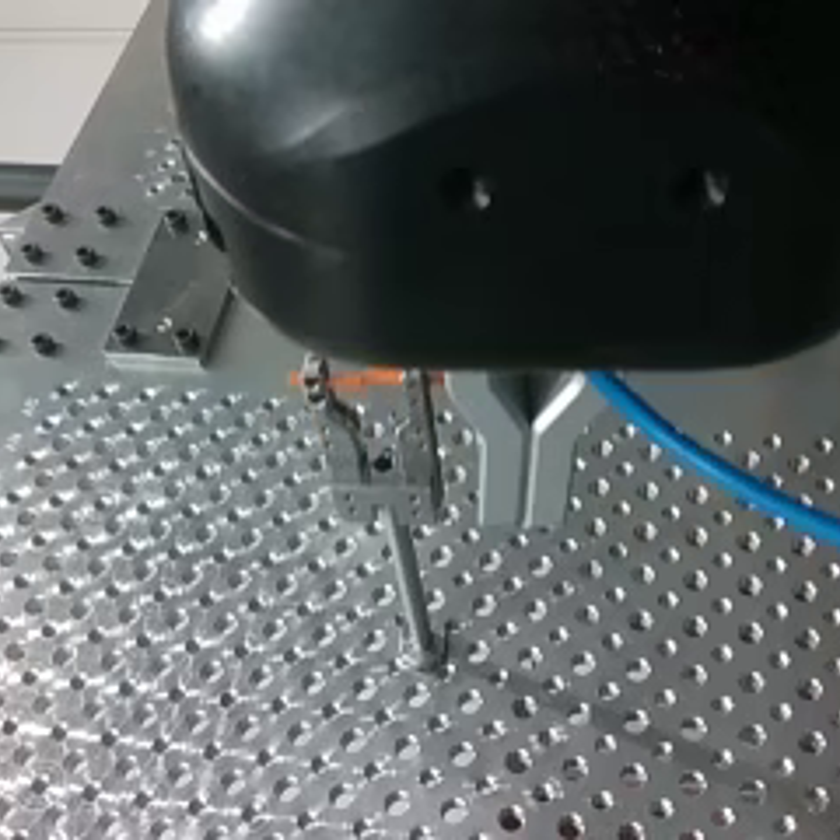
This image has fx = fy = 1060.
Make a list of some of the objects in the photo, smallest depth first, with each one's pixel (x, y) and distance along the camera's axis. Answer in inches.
1. metal bracket plate: [397, 470]; 11.9 in
2. dark metal tube: [404, 551]; 13.5 in
3. metal bracket plate: [173, 313]; 20.3 in

